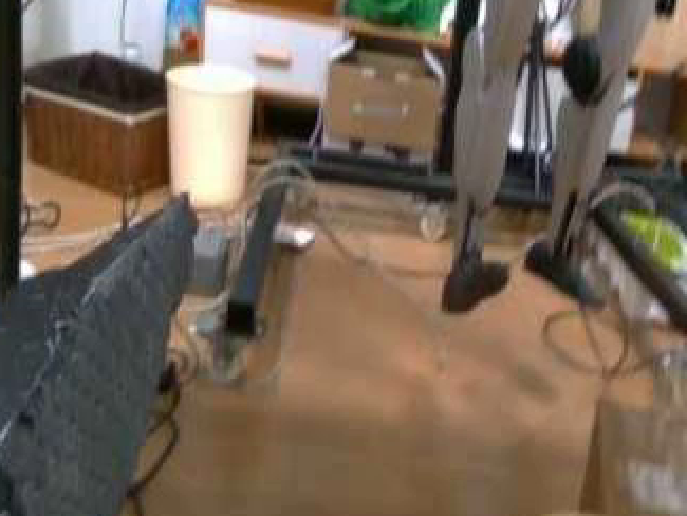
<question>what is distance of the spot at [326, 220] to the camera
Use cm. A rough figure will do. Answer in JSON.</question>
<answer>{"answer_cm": 202}</answer>
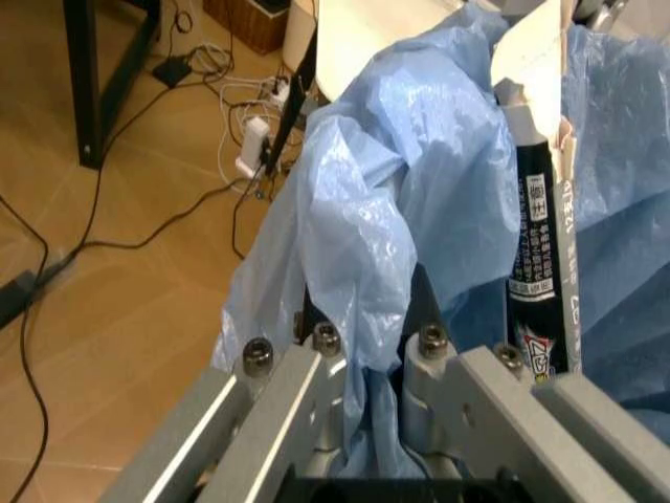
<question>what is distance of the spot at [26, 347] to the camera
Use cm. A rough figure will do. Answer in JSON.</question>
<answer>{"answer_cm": 77}</answer>
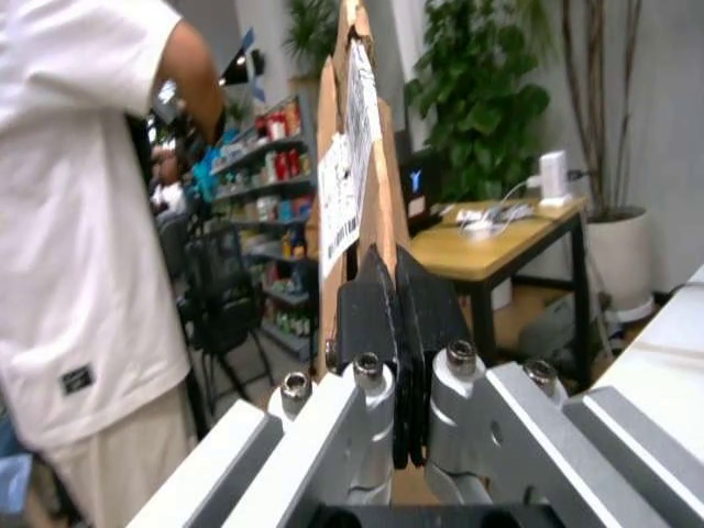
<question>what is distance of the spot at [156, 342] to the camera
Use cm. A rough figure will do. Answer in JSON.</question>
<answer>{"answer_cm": 70}</answer>
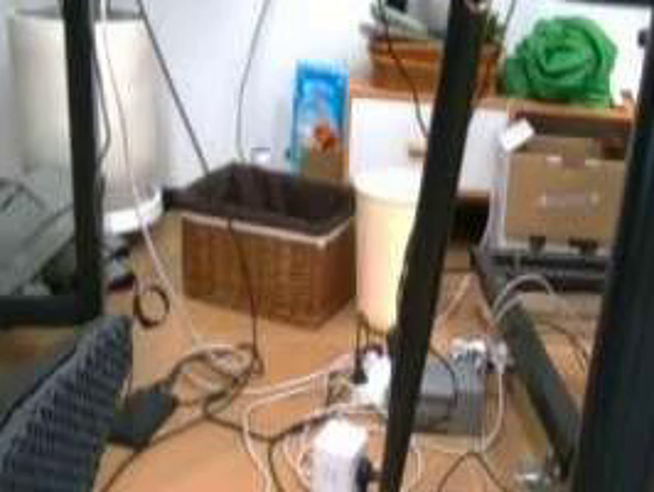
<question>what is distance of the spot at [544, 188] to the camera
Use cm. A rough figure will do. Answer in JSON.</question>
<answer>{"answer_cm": 219}</answer>
